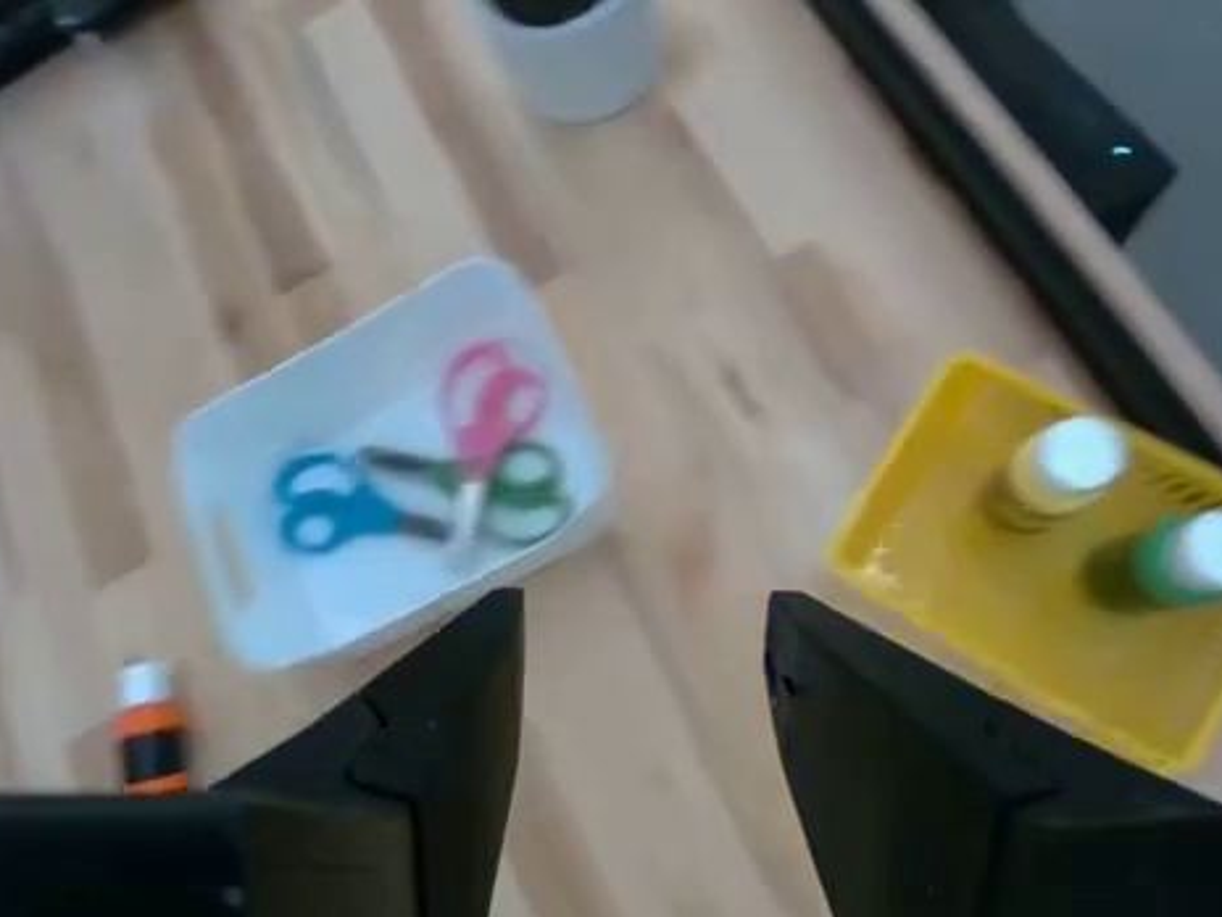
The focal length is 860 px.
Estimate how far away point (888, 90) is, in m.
0.46
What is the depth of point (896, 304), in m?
0.44
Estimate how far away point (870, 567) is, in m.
0.41
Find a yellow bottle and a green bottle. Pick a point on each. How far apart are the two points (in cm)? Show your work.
Yellow bottle: pixel (1065, 470), depth ≈ 30.7 cm
Green bottle: pixel (1199, 559), depth ≈ 29.1 cm
Difference across the image ≈ 4.9 cm
Depth difference = 30.7 - 29.1 = 1.6 cm
Straight-line distance = √(difference across the image² + depth difference²) = √(4.9² + 1.6²) = 5.2 cm
